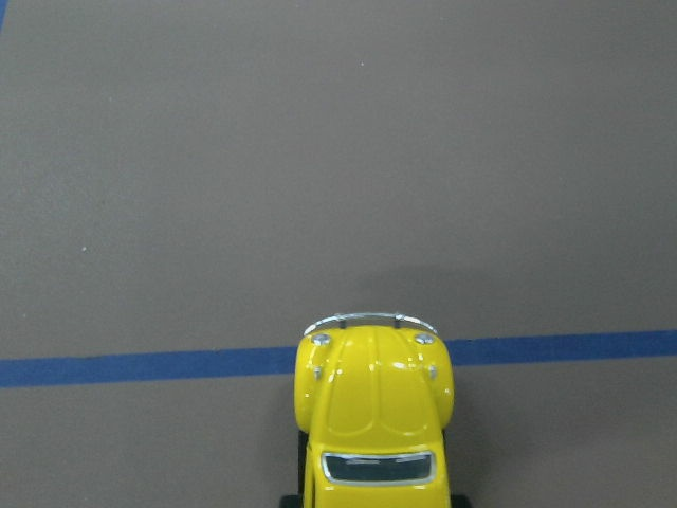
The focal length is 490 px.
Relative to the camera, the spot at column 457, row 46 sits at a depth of 237 millimeters.
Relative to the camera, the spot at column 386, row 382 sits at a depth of 135 millimeters.
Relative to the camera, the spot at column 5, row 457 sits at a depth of 166 millimeters.
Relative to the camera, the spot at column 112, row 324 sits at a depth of 184 millimeters.
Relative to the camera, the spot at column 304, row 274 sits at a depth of 194 millimeters.
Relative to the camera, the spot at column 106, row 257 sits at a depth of 192 millimeters.
